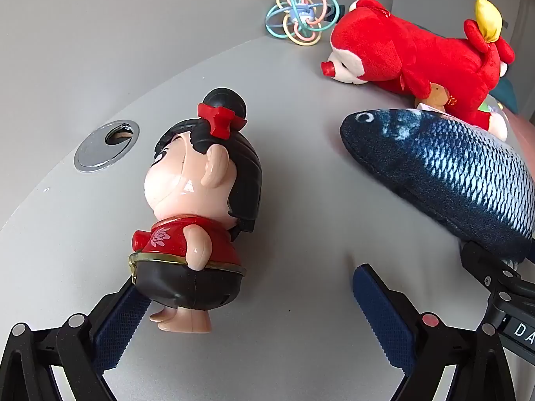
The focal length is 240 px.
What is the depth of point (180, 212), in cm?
9.3
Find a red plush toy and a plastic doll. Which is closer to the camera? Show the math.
Red plush toy: pixel (376, 46), depth ~ 16.1 cm
Plastic doll: pixel (204, 177), depth ~ 8.9 cm
Comparison: 8.9 < 16.1
Answer: plastic doll
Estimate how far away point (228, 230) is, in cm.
10.3
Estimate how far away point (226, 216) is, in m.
0.10
